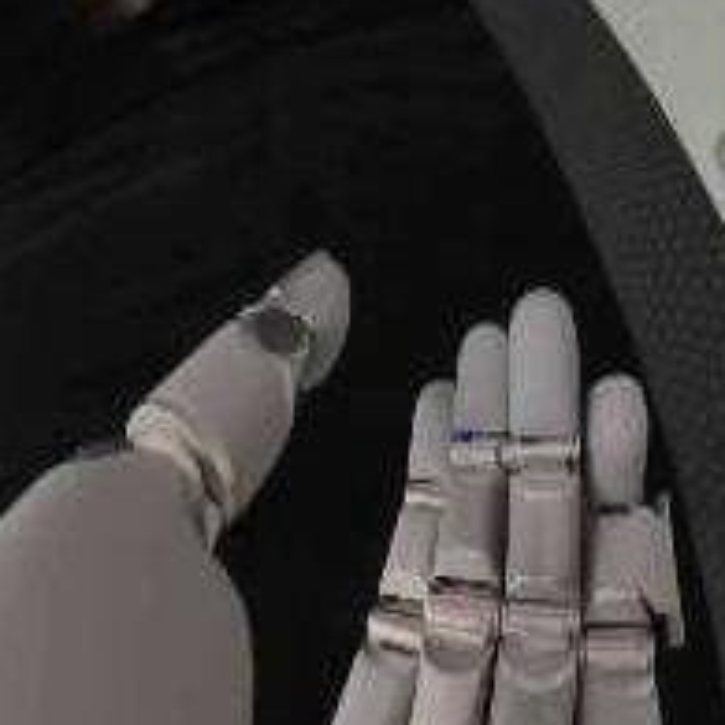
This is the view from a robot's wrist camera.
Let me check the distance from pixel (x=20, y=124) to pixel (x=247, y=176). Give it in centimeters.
103 centimeters.

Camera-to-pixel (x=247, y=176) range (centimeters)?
110 centimeters.

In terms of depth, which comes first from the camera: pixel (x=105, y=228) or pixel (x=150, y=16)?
Pixel (x=105, y=228).

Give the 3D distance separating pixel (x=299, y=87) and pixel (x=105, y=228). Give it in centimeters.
55 centimeters.

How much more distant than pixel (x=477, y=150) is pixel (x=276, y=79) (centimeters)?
25 centimeters.

